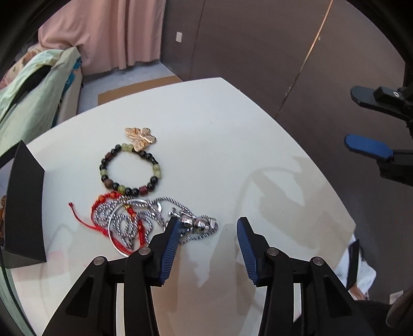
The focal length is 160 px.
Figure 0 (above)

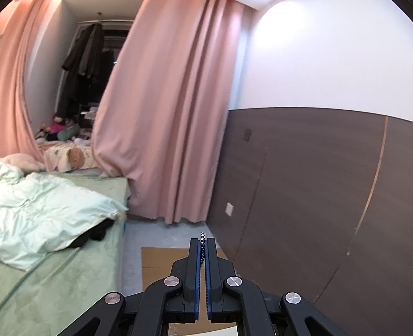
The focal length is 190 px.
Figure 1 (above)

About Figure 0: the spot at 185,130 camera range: 18.3 cm.
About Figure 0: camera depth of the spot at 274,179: 16.7 cm.
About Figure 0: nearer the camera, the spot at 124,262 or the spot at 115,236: The spot at 124,262.
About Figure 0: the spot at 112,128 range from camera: 16.8 cm.
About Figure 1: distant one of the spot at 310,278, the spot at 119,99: The spot at 119,99.
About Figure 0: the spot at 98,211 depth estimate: 11.6 cm.
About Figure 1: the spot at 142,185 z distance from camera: 157.7 cm.
